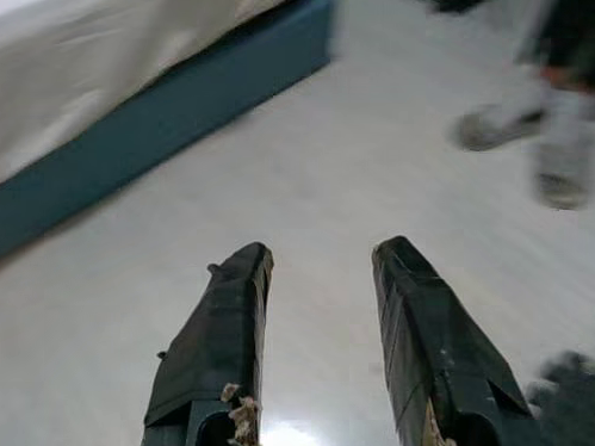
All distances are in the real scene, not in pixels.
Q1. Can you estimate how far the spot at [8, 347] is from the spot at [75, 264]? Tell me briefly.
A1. Approximately 0.179 m.

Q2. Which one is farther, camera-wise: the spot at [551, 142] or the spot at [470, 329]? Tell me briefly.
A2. My answer is the spot at [551, 142].

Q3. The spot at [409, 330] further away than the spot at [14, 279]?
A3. No.

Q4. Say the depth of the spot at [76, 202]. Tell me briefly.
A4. I'd estimate 0.934 m.

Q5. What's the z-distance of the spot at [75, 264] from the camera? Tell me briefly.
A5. I'd say 0.899 m.

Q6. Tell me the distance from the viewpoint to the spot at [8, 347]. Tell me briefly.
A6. Somewhere near 0.817 m.

